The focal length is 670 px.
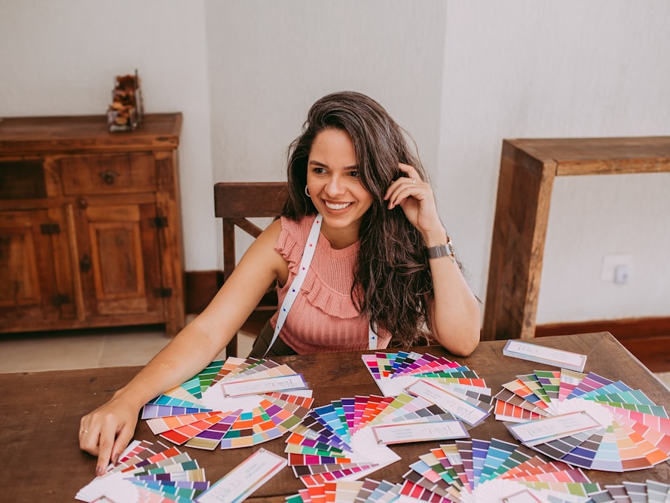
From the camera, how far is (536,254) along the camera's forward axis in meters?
2.62

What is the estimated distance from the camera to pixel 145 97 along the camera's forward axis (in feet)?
10.0

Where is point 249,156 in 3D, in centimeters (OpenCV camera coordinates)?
(-40, -44, 309)

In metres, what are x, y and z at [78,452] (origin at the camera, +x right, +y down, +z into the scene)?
(-0.45, 0.35, 1.16)

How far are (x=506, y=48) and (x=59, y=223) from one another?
2.05 m

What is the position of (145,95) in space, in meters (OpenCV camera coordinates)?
(-0.87, -0.72, 3.06)

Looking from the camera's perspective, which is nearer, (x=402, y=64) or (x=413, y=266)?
(x=413, y=266)

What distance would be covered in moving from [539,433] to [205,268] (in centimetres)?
238

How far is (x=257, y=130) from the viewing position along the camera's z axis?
3.04 meters

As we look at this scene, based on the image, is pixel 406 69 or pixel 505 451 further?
pixel 406 69

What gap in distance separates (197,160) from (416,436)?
2.25m

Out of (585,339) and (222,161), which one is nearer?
(585,339)

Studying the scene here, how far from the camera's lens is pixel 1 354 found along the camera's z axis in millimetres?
3014

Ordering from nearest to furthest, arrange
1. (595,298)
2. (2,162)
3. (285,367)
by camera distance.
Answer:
(285,367), (2,162), (595,298)

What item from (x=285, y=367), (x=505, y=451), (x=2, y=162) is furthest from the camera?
(x=2, y=162)

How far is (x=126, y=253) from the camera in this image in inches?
116

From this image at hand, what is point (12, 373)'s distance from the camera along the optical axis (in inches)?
54.3

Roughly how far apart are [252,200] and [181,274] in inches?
51.1

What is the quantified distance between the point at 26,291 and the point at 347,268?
1873mm

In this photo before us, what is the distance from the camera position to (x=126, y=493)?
3.44 ft

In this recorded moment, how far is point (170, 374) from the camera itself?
1.32m

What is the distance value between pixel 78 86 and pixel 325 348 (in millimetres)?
1992

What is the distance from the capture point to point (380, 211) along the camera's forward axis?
163 centimetres
